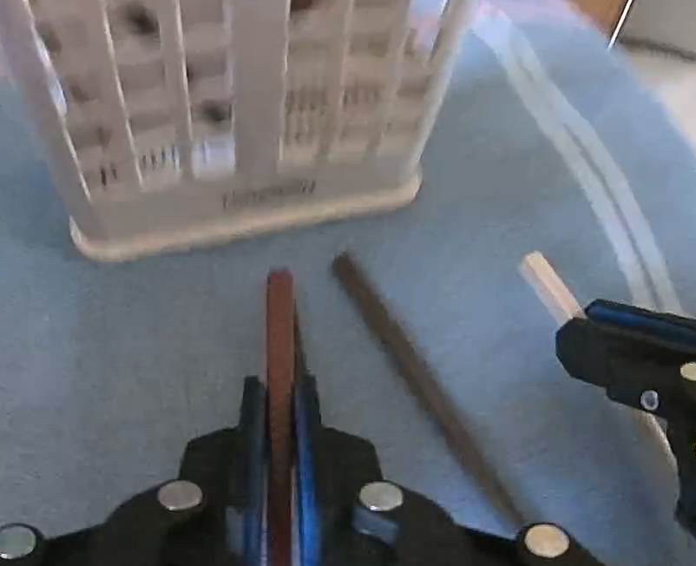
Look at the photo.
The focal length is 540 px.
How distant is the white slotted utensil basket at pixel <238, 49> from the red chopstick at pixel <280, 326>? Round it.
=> 0.08 meters
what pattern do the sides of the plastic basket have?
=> rows of rectangular openings
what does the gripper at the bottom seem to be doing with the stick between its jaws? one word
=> holding
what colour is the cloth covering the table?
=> It's a greyish blue.
